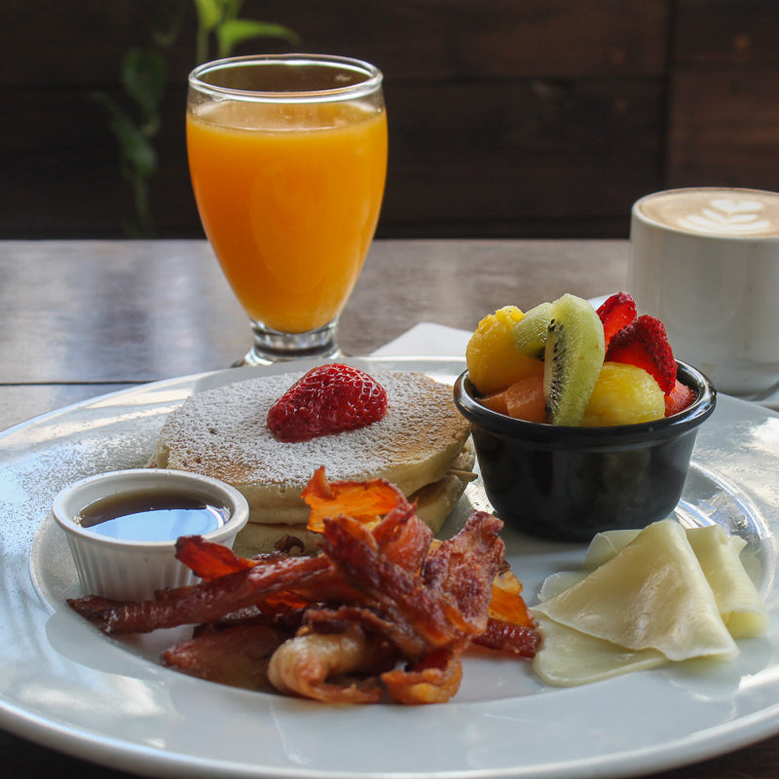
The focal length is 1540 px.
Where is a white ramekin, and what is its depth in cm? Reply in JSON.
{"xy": [138, 556], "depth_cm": 48.7}
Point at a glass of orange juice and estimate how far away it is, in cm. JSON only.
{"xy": [289, 189], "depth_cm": 69.7}
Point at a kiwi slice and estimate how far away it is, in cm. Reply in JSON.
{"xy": [572, 358], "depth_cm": 51.7}
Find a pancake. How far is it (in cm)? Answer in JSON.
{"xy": [345, 456], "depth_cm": 54.6}
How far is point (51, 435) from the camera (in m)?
0.602
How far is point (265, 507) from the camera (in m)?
0.534
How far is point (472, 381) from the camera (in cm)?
56.9
